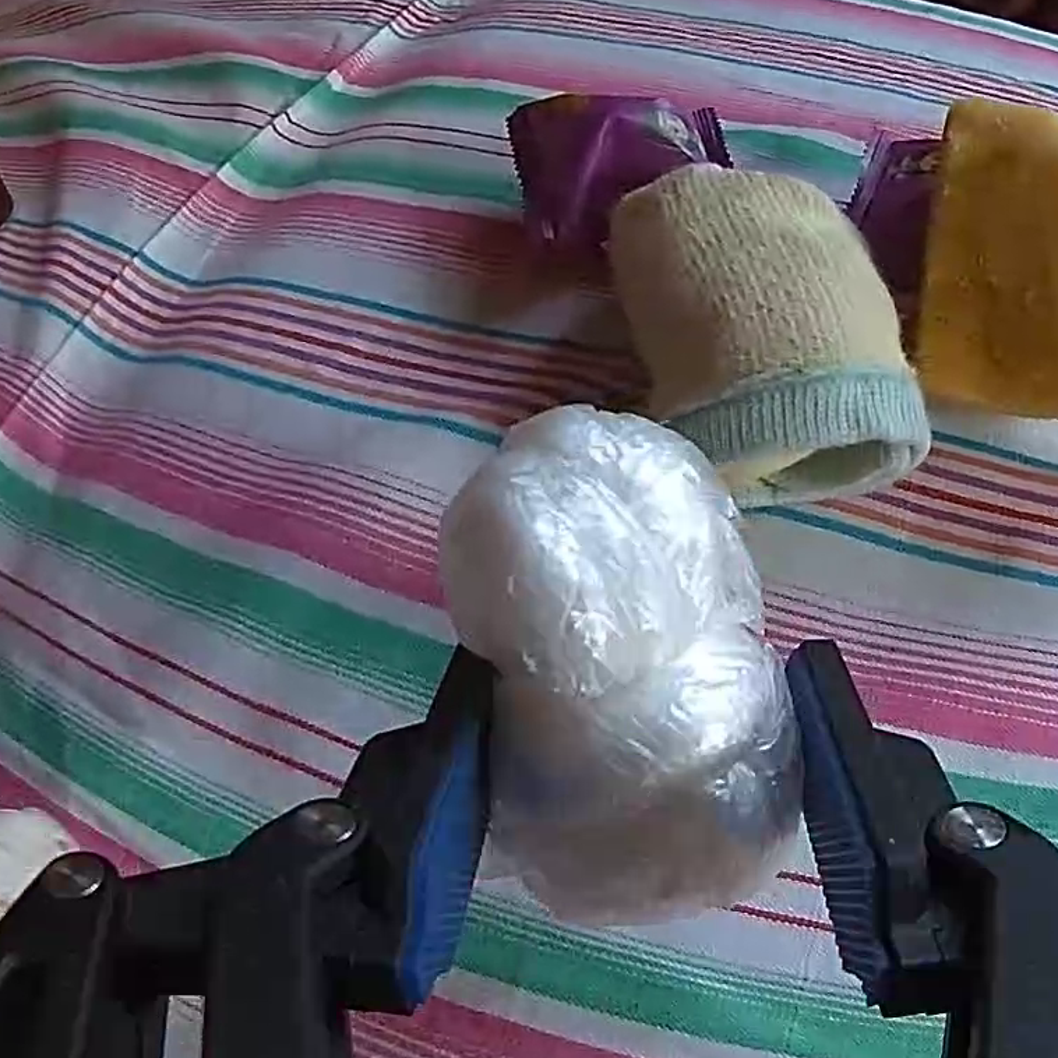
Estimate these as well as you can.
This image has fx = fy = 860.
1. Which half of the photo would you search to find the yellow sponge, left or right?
right
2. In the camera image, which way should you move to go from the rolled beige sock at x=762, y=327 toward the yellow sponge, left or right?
right
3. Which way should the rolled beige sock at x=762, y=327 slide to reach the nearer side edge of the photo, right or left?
right
